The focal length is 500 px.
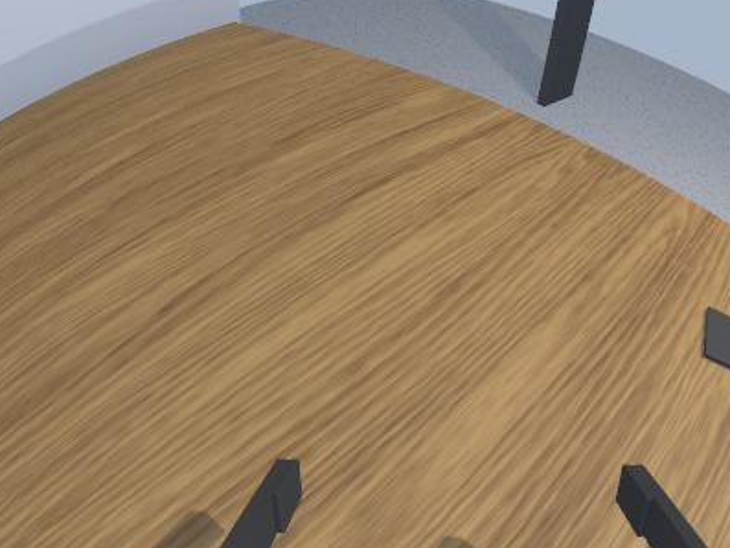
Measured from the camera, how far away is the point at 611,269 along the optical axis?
0.980 ft

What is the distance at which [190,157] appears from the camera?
412 mm

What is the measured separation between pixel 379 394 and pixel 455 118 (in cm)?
30.9

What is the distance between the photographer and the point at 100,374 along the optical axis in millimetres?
248

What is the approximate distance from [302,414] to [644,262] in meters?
0.246

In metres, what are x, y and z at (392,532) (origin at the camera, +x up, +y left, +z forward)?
(-0.105, -0.009, 0.184)

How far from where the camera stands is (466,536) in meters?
0.181

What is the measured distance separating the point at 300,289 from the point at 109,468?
14.4 cm

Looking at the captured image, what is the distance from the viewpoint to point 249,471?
0.206 meters

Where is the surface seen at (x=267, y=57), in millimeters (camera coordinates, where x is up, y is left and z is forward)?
(279, 129, 597)

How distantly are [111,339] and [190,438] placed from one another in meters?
0.090

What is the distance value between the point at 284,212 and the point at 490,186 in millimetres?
152

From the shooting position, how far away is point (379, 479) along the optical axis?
20.2cm

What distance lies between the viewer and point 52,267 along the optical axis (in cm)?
31.7

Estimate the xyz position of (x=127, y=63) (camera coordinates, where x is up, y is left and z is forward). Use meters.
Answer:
(0.321, 0.355, 0.649)

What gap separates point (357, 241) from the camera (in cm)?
31.8

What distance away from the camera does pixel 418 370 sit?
244mm
